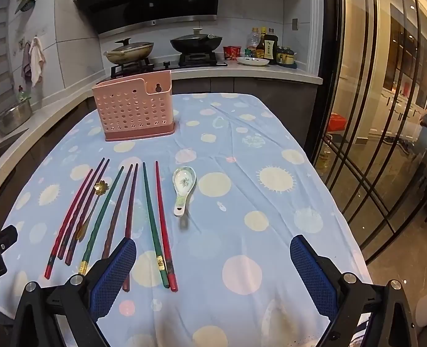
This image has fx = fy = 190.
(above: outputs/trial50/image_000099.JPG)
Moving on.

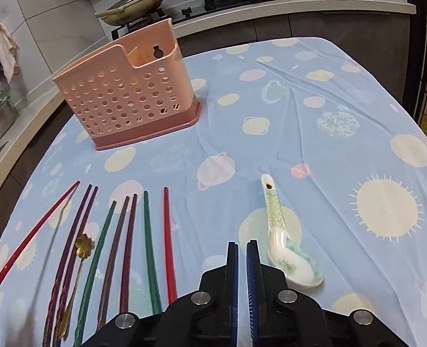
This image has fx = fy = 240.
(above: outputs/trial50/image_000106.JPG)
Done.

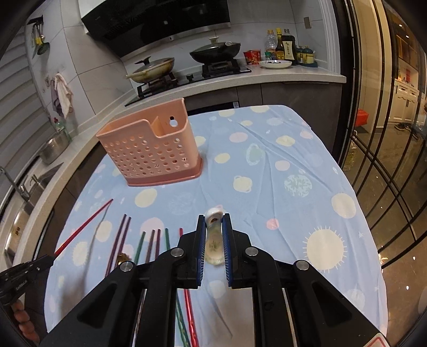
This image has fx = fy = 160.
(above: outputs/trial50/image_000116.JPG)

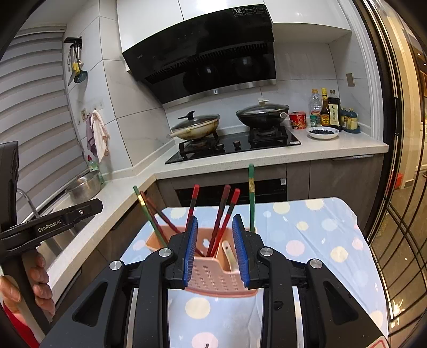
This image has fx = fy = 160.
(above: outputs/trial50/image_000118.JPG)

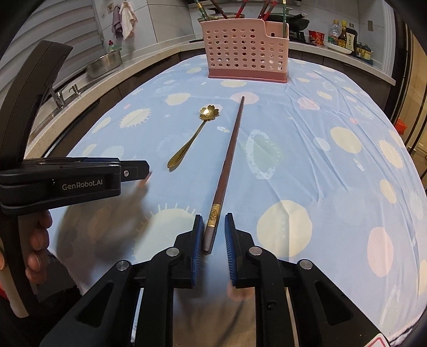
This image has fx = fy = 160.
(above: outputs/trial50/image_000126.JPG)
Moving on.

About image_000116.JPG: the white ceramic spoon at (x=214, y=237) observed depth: 11.5 cm
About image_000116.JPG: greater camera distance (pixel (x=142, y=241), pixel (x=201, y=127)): pixel (x=201, y=127)
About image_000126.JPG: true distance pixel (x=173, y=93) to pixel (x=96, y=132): 17.9 cm
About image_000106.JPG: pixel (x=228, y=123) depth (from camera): 31.0 cm
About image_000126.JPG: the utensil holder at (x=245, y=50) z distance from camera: 26.1 cm
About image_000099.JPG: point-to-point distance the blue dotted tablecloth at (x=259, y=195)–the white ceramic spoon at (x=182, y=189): 11.9 cm
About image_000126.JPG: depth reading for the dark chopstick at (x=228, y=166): 16.0 cm
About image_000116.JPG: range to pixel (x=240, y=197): 27.2 cm
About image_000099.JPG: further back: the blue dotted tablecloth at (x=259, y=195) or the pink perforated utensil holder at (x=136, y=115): the pink perforated utensil holder
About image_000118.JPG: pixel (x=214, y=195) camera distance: 87.0 cm
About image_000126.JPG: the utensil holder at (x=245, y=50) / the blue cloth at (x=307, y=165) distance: 27.7 cm
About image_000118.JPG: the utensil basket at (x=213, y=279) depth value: 24.4 cm
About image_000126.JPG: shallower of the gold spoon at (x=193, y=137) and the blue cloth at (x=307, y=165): the blue cloth
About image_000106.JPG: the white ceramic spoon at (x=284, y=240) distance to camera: 17.0 cm
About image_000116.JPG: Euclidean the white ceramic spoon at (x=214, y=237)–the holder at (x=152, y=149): 22.0 cm
